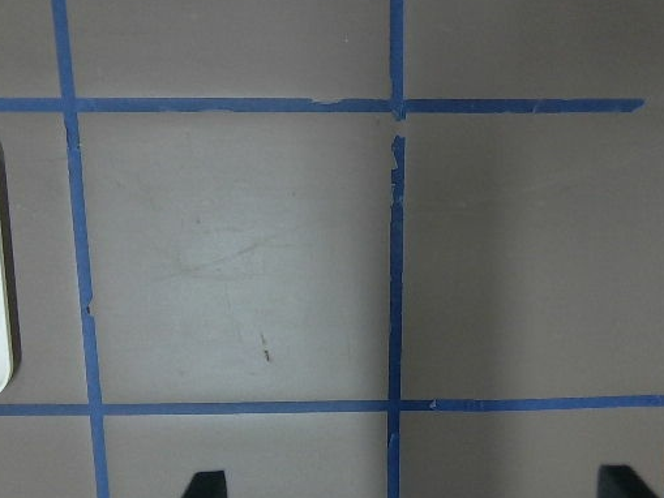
depth reading for point x=380, y=177 (millimetres) = 459
depth reading for point x=615, y=48 (millimetres) = 439
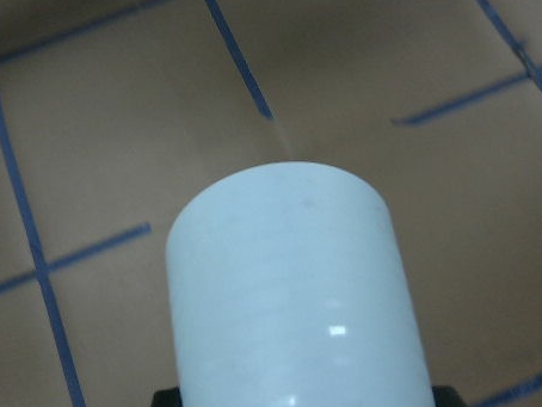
depth reading for point x=213, y=108 (millimetres) = 528
depth reading for point x=245, y=309 (millimetres) = 124
